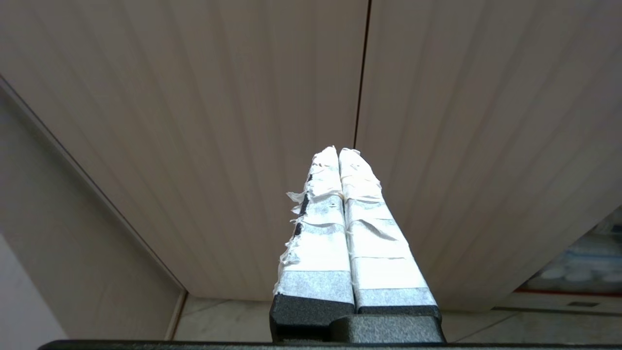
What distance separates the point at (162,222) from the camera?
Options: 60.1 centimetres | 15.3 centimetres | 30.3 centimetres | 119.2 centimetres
60.1 centimetres
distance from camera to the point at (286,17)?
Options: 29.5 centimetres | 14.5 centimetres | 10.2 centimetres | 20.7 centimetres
29.5 centimetres
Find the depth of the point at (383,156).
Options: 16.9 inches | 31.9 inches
16.9 inches
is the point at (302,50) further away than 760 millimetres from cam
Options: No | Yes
No
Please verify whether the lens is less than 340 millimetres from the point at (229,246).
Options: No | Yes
No
